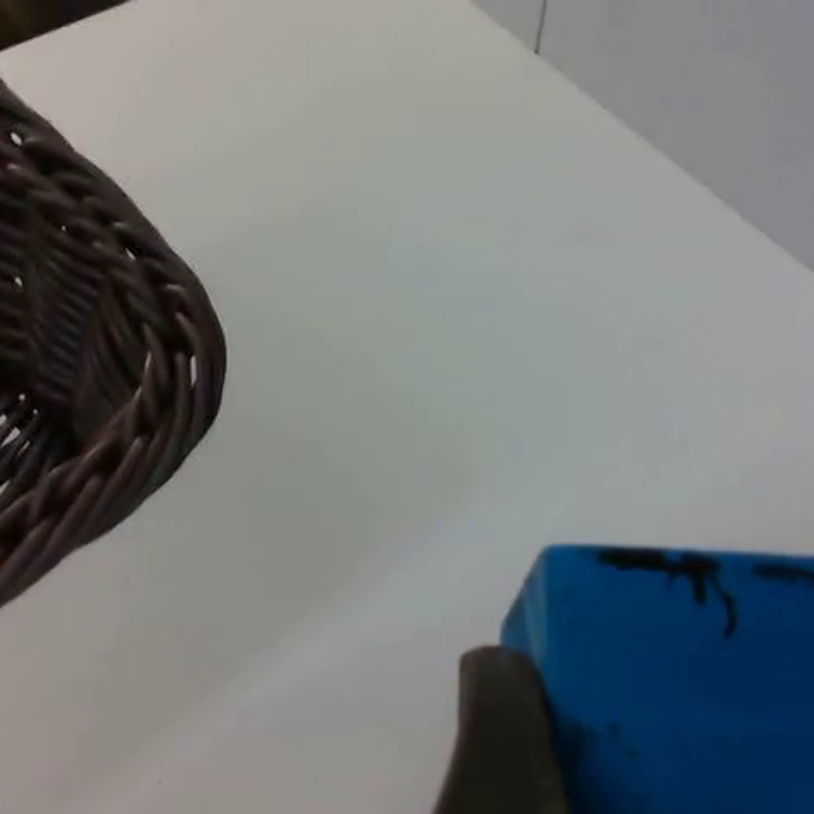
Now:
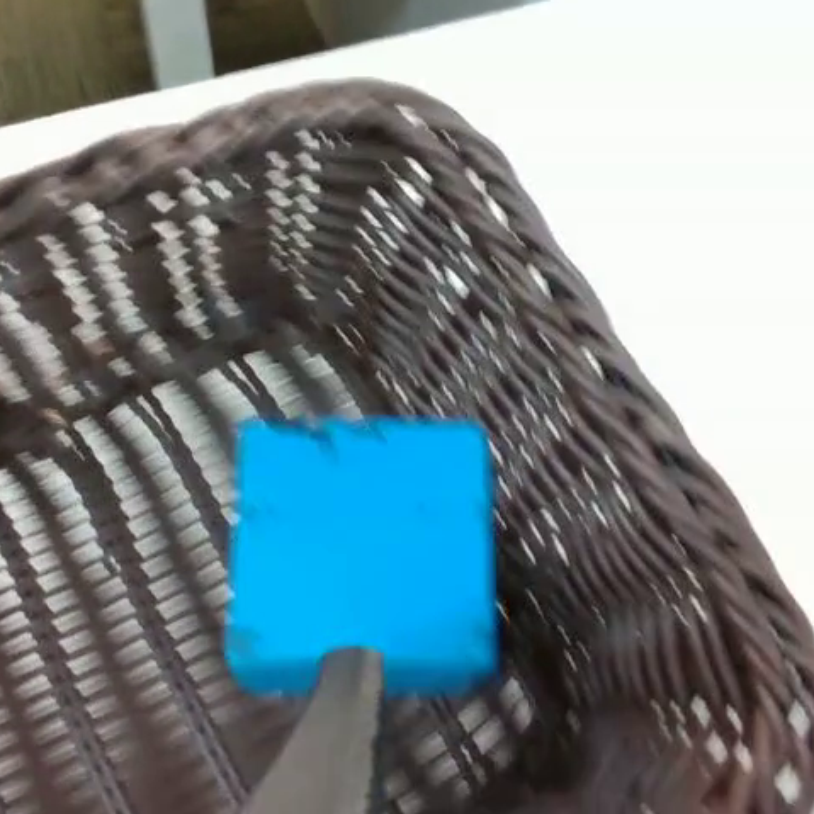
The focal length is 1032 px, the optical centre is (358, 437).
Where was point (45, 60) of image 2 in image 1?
out of view
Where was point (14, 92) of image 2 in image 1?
out of view
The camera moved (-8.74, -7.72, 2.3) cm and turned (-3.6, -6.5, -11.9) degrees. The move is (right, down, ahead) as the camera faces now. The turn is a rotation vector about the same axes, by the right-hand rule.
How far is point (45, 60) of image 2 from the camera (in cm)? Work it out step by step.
Same point in image 1: out of view, so can't triangulate
Estimated depth: about 179.0 cm
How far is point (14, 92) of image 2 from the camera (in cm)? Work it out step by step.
Same point in image 1: out of view, so can't triangulate
Estimated depth: about 175.1 cm
